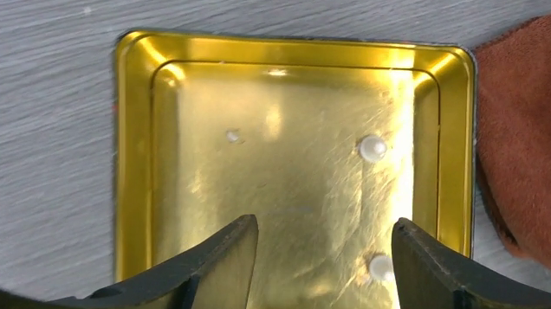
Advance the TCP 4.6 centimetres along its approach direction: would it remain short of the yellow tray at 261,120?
Yes.

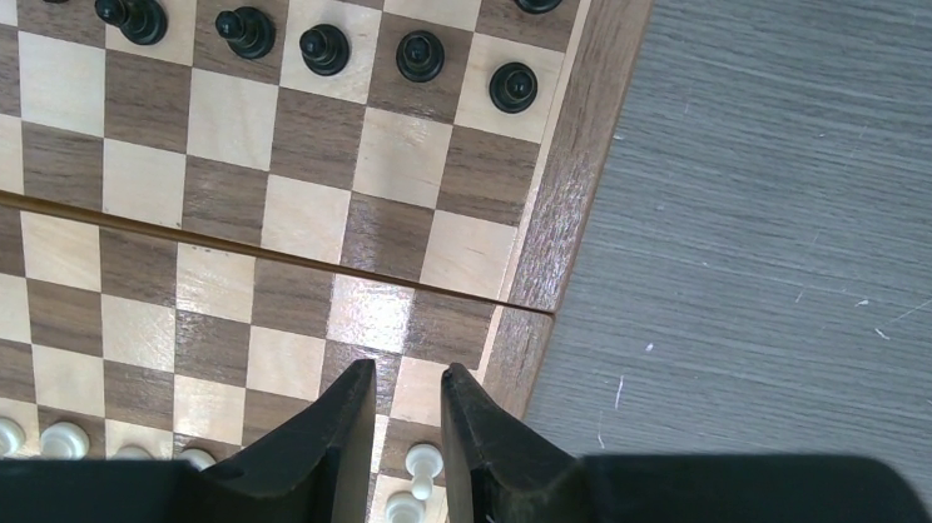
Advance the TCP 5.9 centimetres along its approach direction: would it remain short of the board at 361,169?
Yes.

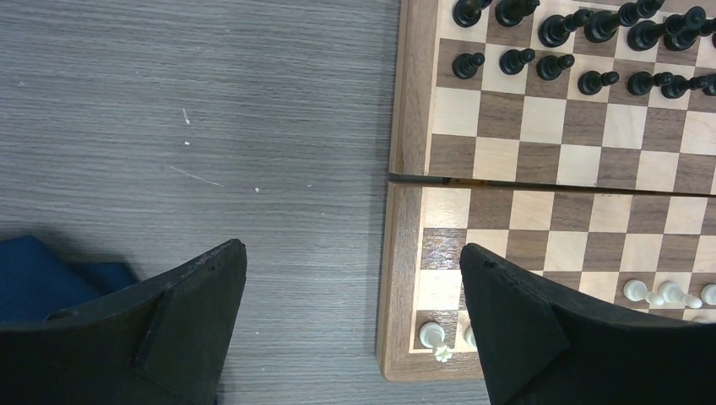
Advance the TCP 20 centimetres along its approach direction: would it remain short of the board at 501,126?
No.

